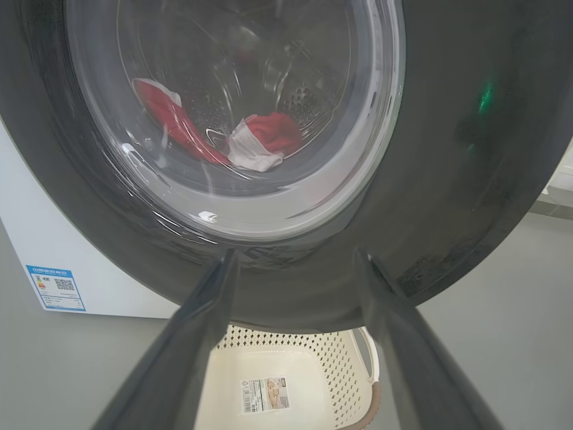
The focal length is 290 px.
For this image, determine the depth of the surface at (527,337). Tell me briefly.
About 68.4 cm from the camera.
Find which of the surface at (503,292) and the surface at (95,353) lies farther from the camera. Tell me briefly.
The surface at (503,292) is more distant.
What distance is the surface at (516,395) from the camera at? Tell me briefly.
I'd estimate 56.2 cm.
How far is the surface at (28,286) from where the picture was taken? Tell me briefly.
Roughly 56.6 cm.
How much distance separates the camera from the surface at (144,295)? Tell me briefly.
50.6 cm from the camera.
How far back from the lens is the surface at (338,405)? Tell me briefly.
46.7 cm or so.
